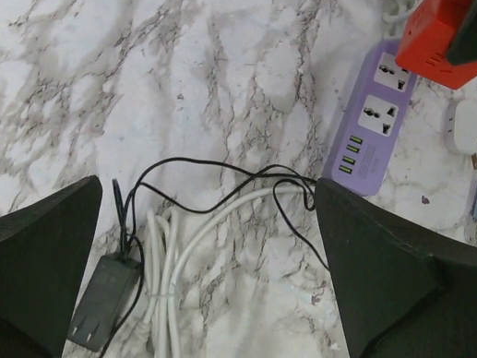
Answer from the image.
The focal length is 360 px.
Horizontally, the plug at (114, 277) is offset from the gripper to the left.
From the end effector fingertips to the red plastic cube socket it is 222 mm.
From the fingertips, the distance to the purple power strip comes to 251 mm.
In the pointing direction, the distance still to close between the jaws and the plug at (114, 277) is 28 mm.
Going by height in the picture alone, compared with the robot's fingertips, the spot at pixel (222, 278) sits lower.
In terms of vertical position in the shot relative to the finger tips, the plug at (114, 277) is further down.
